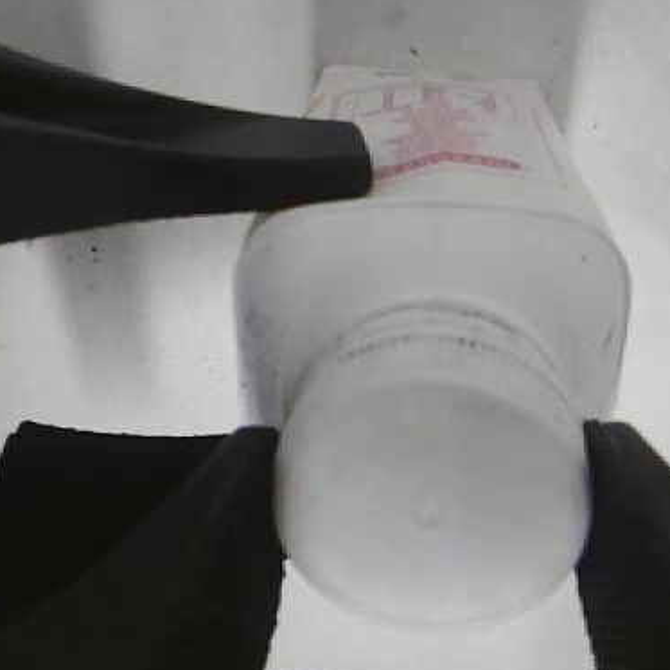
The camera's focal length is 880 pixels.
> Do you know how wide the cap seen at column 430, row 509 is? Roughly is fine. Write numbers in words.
Four centimetres.
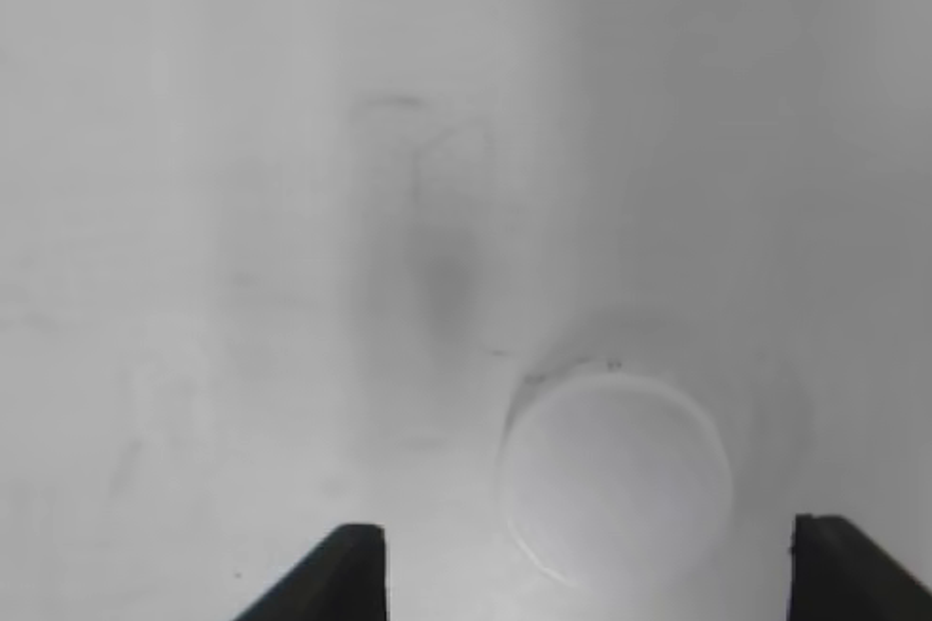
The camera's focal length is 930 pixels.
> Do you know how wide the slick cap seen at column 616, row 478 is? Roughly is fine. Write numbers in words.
Four centimetres.
